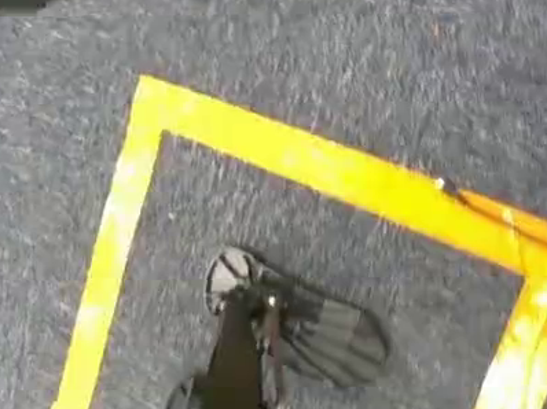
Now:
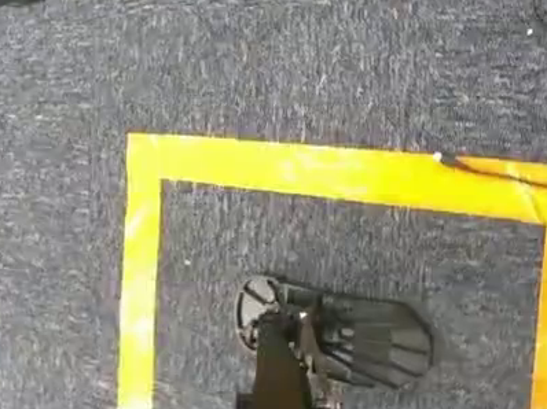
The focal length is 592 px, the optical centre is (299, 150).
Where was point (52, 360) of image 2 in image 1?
[20, 271]
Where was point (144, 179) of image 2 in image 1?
[147, 125]
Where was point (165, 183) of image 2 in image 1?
[166, 134]
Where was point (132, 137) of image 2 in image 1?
[144, 80]
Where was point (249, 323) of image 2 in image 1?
[218, 292]
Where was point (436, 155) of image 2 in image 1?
[439, 181]
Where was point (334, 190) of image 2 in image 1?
[331, 186]
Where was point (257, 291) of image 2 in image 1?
[232, 263]
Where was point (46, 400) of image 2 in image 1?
[6, 306]
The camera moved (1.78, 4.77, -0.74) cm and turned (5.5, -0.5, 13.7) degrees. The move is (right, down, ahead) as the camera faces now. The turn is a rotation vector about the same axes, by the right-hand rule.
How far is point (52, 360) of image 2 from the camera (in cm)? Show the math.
In image 1: (20, 271)
Lens distortion: small
With the camera's turn undone = (20, 271) rotated by (-5.5, 0.5, -13.7) degrees = (62, 395)
Parallax in y = 395 - 360 = 35 px
Pixels from centre = 395 - 150 = 245 px
Depth = (focal length * move down - pixels from centre * move ahead) / parallax = (592 * 4.77 - 245 * (-0.74)) / 35 = (2823.84 - (-181.3)) / 35 = 3005.14 / 35 = 85.9 cm
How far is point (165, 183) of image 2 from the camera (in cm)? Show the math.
In image 1: (166, 134)
Lens distortion: small
With the camera's turn undone = (166, 134) rotated by (-5.5, 0.5, -13.7) degrees = (178, 222)
Parallax in y = 222 - 183 = 39 px
Pixels from centre = 222 - 150 = 72 px
Depth = (focal length * move down - pixels from centre * move ahead) / parallax = (592 * 4.77 - 72 * (-0.74)) / 39 = (2823.84 - (-53.28)) / 39 = 2877.12 / 39 = 73.8 cm
